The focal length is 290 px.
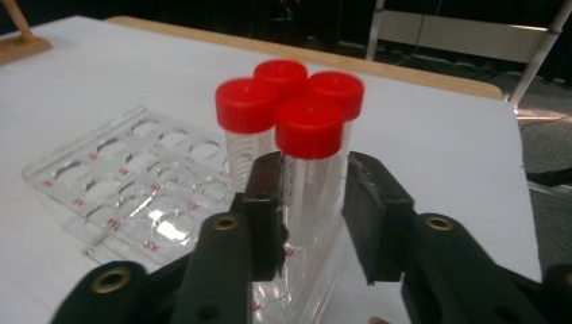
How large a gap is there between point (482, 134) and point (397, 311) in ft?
0.712

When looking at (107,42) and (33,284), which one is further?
(107,42)

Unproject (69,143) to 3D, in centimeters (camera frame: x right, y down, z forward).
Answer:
(-21.2, -1.7, 28.5)

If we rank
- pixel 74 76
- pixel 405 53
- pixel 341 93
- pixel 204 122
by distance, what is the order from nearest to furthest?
pixel 341 93, pixel 204 122, pixel 74 76, pixel 405 53

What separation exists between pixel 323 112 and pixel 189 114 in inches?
10.87

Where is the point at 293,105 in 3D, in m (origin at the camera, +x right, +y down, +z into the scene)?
(0.002, -0.015, 0.077)

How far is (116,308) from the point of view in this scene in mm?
50

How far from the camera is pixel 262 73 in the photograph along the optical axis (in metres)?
0.107

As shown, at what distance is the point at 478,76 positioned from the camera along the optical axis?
68.36 inches

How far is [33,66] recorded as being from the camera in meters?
0.422

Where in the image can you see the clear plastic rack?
(127,182)

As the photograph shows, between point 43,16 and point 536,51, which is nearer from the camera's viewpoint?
point 43,16

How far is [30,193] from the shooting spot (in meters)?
0.235

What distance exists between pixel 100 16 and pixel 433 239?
1.675 metres

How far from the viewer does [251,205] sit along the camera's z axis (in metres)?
0.073

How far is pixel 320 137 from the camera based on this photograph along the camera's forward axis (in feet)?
0.266

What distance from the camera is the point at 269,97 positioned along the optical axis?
0.283 ft

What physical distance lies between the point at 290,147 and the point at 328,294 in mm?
130
